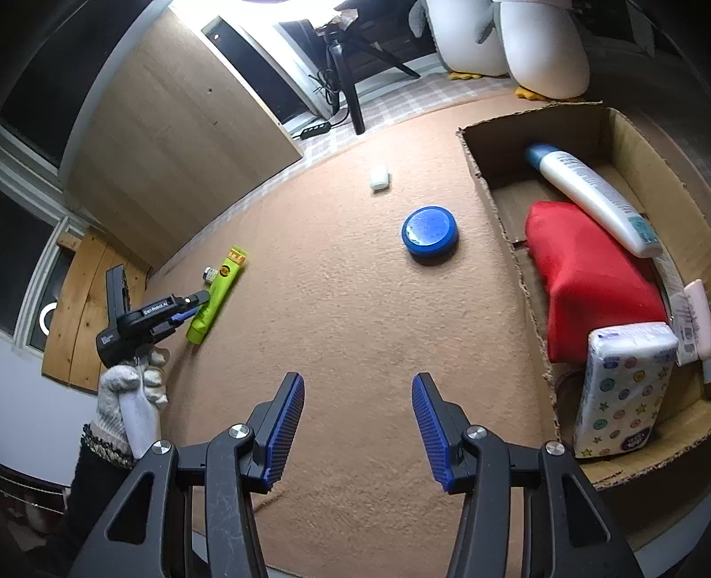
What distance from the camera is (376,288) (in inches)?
9.74

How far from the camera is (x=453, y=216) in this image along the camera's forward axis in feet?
0.72

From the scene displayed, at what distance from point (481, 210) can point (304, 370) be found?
0.22 metres

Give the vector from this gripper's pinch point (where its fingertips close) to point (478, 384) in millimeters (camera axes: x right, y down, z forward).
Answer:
(85, 17, 46)

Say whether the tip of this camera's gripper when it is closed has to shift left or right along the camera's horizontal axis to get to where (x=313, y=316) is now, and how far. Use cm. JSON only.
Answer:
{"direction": "left", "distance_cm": 4.5}

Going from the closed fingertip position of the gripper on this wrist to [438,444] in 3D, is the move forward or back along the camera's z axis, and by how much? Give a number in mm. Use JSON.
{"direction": "back", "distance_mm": 53}

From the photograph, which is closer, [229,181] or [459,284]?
[459,284]

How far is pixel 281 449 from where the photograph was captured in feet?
0.25

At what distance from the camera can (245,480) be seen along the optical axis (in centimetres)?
6.1

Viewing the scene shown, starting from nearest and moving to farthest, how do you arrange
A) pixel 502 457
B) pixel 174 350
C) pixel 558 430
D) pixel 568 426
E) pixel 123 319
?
pixel 502 457 < pixel 558 430 < pixel 568 426 < pixel 123 319 < pixel 174 350

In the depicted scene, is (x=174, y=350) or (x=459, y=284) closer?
(x=459, y=284)

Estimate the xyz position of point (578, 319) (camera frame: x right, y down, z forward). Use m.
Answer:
(0.116, 0.006, 0.109)

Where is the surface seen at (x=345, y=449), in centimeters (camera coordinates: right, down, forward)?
(-0.9, 11.7, 20.5)

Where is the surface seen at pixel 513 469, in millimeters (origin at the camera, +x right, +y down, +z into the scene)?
(47, 48, 61)

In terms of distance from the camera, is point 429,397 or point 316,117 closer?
point 429,397

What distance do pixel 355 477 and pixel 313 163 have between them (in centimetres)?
42.6

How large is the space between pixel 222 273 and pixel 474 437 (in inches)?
15.04

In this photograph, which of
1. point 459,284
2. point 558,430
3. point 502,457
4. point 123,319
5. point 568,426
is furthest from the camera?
point 123,319

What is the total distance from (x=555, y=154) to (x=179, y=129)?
21.83 inches

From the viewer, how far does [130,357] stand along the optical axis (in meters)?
0.25

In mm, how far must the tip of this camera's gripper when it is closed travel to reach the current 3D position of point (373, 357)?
96

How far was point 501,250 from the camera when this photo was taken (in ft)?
0.65

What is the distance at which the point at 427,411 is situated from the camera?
0.310 feet

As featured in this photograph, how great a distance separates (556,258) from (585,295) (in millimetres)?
30

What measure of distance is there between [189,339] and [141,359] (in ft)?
0.32

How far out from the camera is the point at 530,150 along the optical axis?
176mm

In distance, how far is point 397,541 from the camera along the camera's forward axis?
6.02 inches
